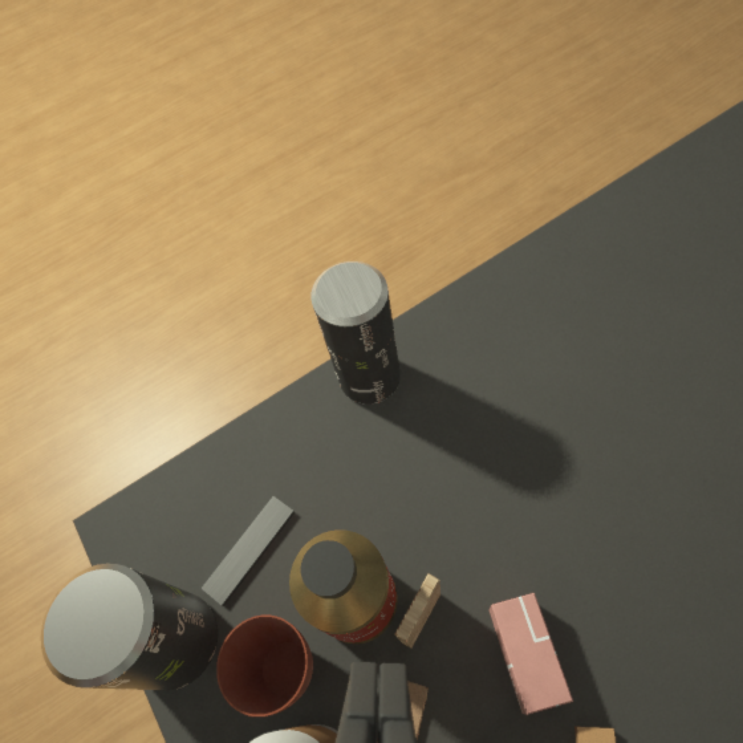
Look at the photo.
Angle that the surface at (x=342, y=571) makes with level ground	0 deg
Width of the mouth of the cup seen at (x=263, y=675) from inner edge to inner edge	5 centimetres
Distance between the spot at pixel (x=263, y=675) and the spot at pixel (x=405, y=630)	12 centimetres
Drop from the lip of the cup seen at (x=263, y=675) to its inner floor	7 centimetres
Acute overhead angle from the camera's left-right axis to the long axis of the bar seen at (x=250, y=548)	54 deg
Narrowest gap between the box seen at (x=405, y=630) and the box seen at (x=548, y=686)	4 centimetres
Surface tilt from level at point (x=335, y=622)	56 deg
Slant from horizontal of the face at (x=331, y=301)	0 deg
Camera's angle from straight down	28 deg
